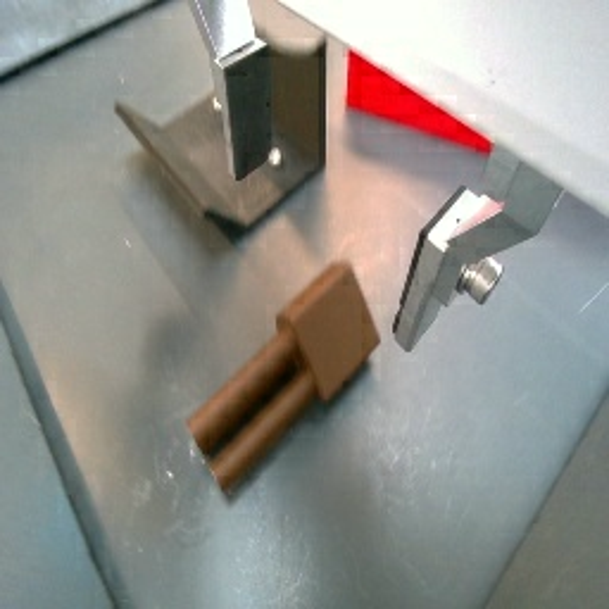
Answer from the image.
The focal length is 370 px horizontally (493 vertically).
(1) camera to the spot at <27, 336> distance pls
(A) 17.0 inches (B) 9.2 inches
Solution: (B)
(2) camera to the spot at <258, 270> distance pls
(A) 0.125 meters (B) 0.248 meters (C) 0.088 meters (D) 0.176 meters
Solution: (B)
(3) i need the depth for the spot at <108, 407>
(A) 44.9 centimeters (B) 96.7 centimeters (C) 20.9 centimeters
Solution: (C)
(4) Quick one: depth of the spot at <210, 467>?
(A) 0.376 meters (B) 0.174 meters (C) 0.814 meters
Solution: (B)
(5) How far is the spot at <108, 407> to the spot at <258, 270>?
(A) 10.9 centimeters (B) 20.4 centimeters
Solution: (A)
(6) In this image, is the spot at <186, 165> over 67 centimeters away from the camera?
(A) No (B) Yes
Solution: (A)
